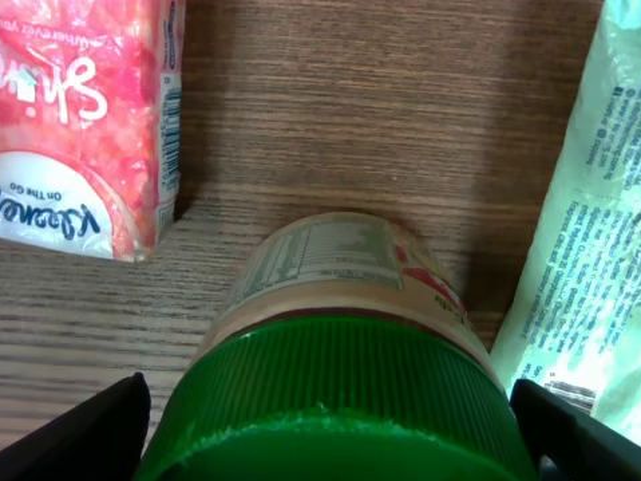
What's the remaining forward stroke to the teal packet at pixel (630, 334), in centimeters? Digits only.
1.8
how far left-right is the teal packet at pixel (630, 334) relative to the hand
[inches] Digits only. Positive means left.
-3.0
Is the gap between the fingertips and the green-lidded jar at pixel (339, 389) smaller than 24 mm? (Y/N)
N
